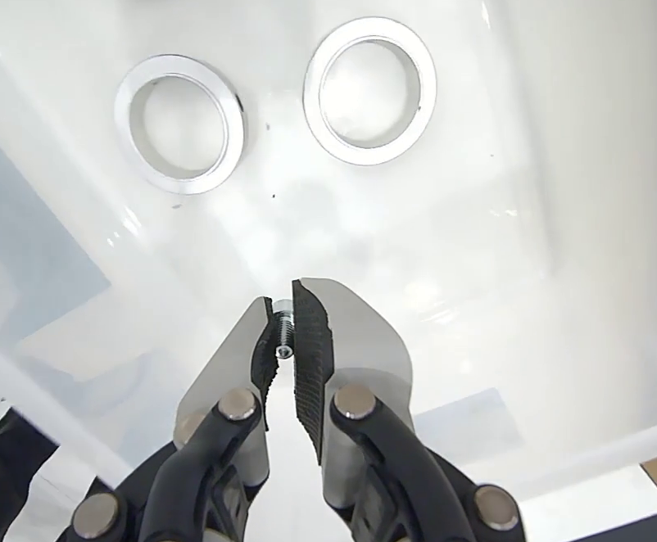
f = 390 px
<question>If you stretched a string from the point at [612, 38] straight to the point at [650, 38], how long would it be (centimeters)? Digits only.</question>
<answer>1.7</answer>
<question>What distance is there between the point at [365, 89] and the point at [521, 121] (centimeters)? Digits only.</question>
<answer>6.9</answer>
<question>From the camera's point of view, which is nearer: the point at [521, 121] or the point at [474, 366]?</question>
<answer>point at [521, 121]</answer>
